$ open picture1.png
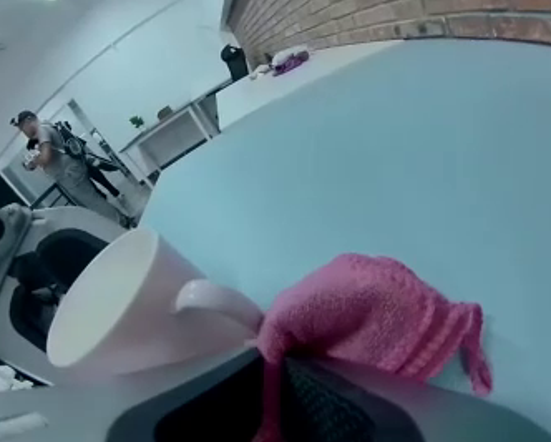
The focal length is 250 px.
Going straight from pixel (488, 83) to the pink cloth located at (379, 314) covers 354 mm.
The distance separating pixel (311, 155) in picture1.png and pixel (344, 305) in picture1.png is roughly 243 mm.
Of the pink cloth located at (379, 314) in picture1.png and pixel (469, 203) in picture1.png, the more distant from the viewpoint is pixel (469, 203) in picture1.png.
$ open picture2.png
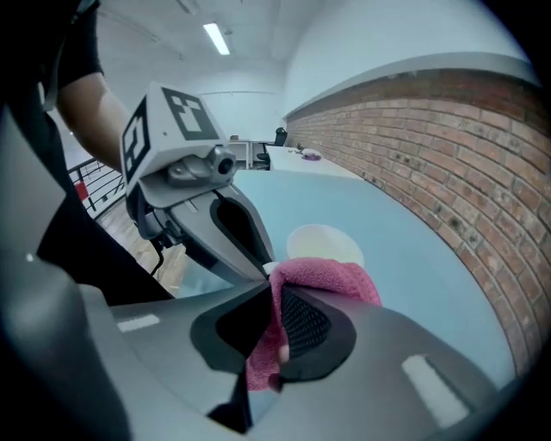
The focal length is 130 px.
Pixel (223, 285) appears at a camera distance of 169 mm.
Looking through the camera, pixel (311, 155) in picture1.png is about 308 mm away.
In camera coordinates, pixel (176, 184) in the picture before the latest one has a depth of 485 mm.
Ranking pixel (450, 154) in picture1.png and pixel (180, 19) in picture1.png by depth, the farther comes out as pixel (180, 19) in picture1.png.
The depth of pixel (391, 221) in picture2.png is 357 mm.
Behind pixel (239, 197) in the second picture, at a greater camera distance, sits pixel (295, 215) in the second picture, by 195 mm.
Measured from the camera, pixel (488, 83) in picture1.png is 243 mm away.
